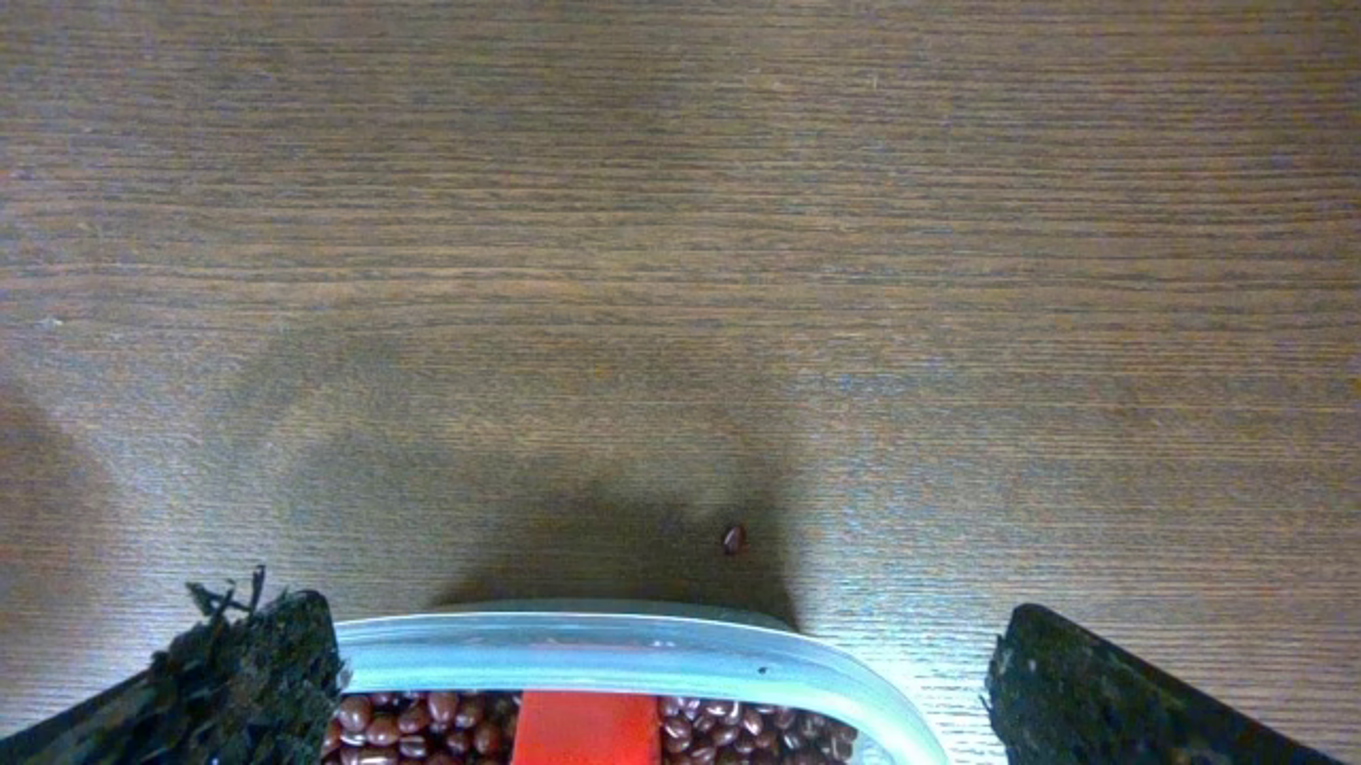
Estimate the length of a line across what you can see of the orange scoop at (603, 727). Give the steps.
True span ≈ 3.1 cm
Edges: (517, 727), (658, 727)
Apparent span = 658 - 517 = 141 px
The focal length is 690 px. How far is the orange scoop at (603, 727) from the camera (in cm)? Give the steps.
Depth = focal length × true span / apparent span = 690 × 3.1 / 141 = 15.2 cm
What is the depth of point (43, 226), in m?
0.20
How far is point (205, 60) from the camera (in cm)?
19.6
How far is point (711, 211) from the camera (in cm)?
19.6
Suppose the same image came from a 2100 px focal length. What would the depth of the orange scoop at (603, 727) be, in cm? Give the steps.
Depth = focal length × true span / apparent span = 2100 × 3.1 / 141 = 46.2 cm
